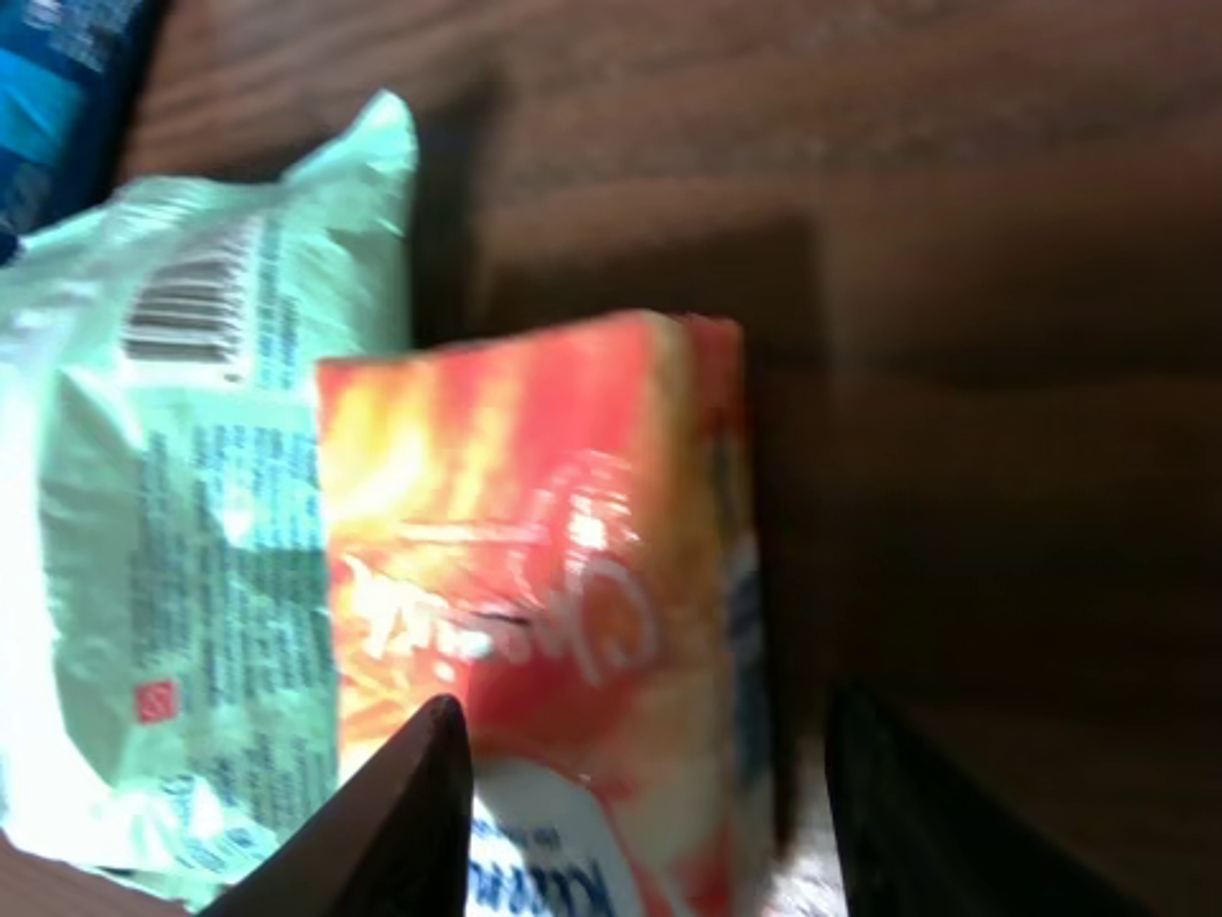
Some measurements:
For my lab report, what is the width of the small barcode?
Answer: The small barcode is approximately 1.4 centimeters in width.
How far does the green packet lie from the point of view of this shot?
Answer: Measured from the camera, the green packet is 10.7 centimeters away.
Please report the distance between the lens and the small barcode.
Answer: From where the picture was taken, the small barcode is about 10.6 centimeters away.
